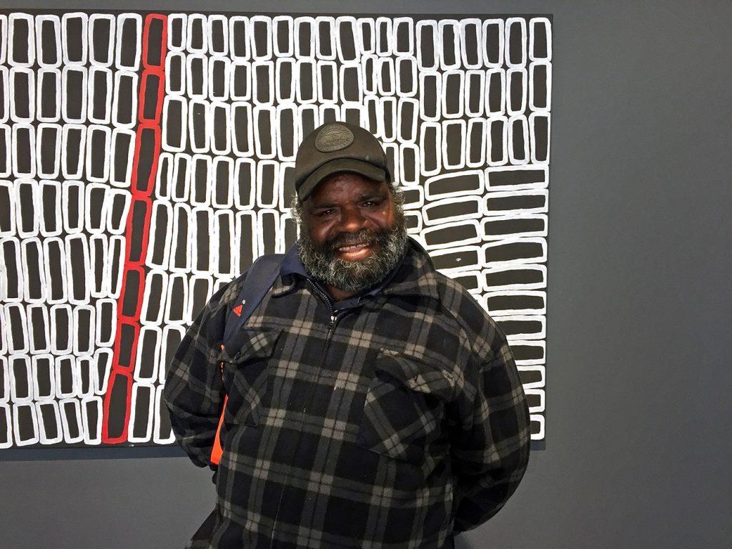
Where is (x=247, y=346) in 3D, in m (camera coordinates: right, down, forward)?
(-0.22, 0.13, 1.22)

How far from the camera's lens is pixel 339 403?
115cm

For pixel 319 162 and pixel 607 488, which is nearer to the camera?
pixel 319 162

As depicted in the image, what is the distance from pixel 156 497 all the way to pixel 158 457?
11cm

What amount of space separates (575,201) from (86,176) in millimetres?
1198

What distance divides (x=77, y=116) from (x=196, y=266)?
0.45m

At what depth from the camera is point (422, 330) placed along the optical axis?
3.96 ft

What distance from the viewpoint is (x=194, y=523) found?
1.68m

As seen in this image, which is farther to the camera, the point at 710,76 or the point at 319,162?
the point at 710,76

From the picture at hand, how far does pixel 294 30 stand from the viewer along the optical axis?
155 cm

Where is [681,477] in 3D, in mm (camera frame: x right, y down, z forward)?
(836, 537, 1736)

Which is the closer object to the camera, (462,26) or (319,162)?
(319,162)

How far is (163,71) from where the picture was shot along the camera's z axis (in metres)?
1.55

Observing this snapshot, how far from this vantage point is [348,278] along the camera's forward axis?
1.19 m

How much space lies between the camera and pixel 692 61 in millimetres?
1645

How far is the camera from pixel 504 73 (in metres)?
1.59

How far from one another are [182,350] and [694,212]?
1.30m

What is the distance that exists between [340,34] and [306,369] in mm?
831

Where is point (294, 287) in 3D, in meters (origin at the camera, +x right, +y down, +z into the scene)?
(-0.14, 0.03, 1.26)

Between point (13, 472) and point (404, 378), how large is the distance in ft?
3.67

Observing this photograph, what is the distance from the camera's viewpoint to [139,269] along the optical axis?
5.19 ft
